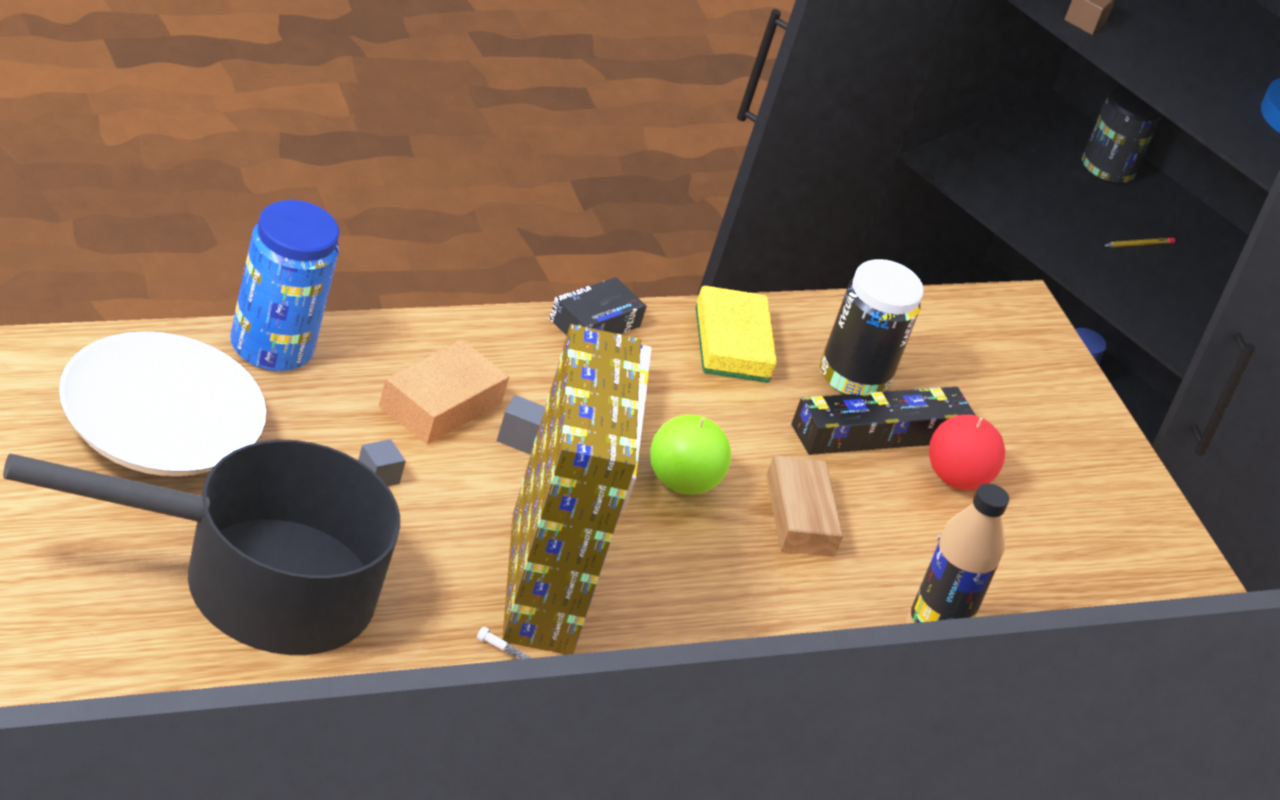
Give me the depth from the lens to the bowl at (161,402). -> 3.01 m
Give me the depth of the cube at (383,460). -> 2.99 m
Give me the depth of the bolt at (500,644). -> 2.88 m
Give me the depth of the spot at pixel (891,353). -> 3.24 m
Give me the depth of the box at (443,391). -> 3.07 m
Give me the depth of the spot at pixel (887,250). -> 4.39 m
